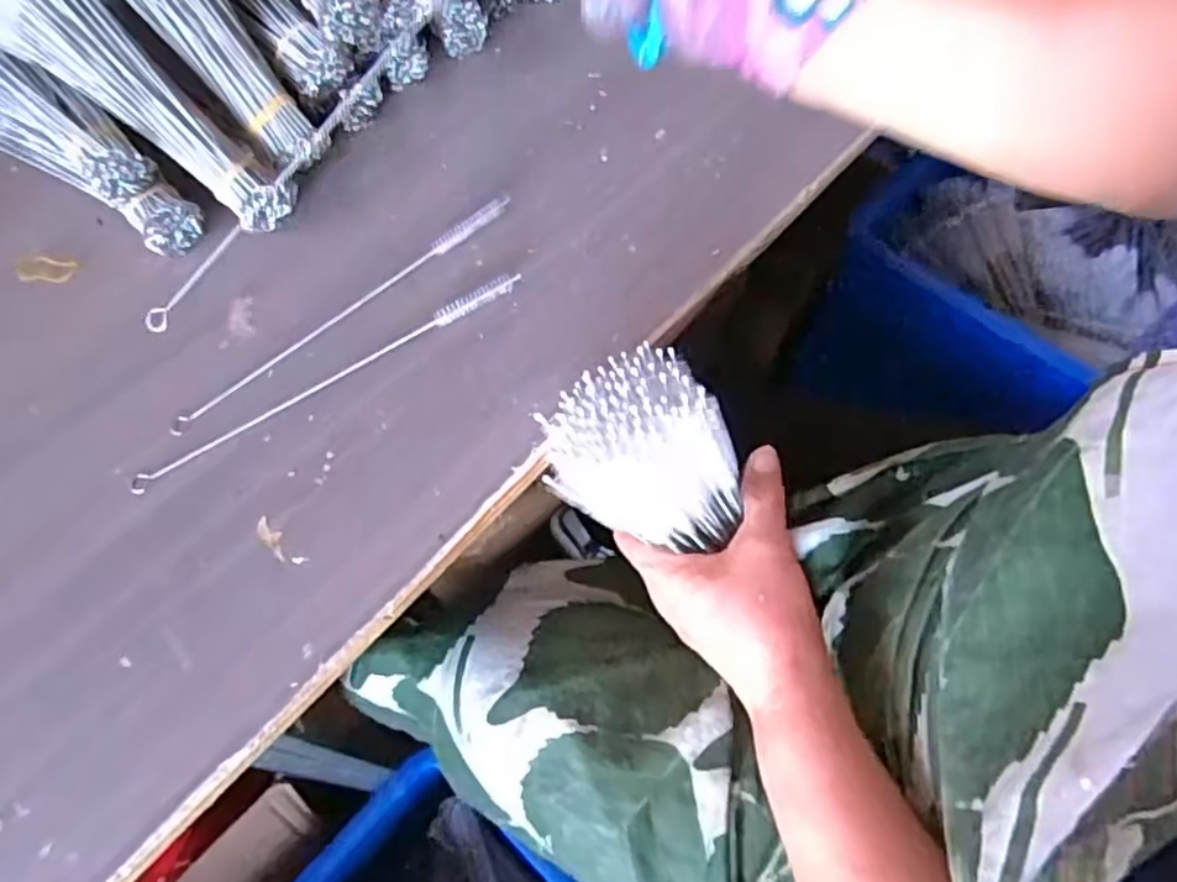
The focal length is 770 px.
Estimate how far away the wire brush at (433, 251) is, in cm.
44.6
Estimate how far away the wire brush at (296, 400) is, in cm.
42.5
